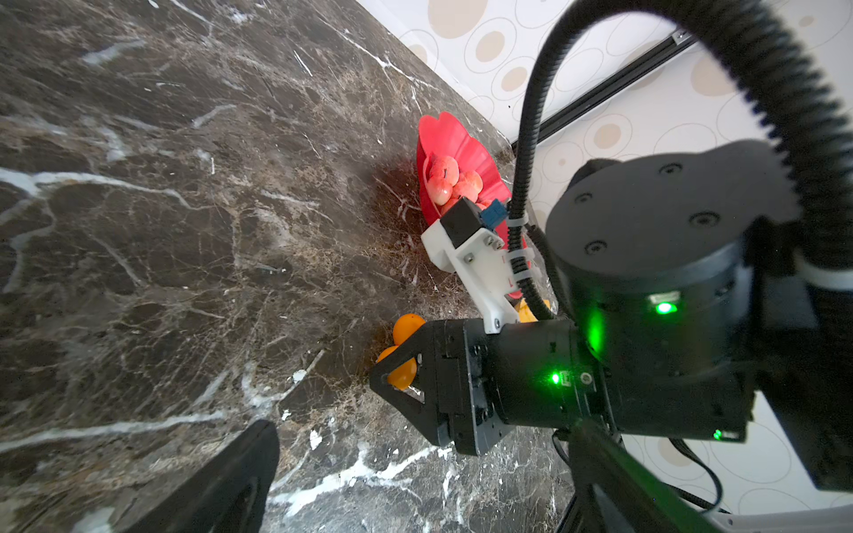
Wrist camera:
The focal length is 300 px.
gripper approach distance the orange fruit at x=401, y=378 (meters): 0.112
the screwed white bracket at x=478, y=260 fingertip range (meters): 0.135
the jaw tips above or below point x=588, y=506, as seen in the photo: above
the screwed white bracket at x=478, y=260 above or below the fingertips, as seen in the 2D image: above
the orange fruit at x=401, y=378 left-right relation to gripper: left
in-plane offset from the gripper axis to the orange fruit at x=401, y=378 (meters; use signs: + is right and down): [-0.017, 0.094]
